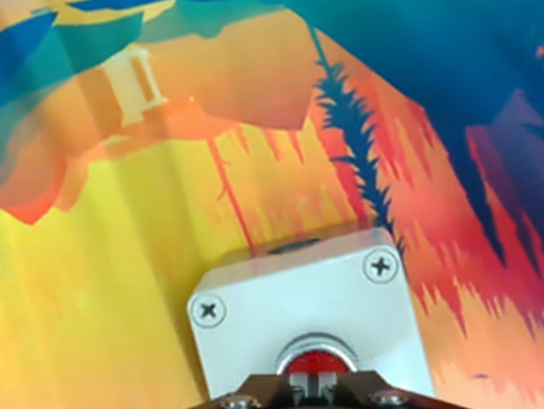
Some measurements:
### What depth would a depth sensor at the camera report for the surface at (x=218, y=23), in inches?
14 inches.

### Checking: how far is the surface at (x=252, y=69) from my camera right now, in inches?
14 inches.

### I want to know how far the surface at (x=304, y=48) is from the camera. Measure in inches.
14 inches.

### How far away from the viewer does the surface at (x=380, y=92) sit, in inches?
14 inches.

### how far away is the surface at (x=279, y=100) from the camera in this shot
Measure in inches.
14 inches.

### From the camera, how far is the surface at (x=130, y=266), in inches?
15 inches.

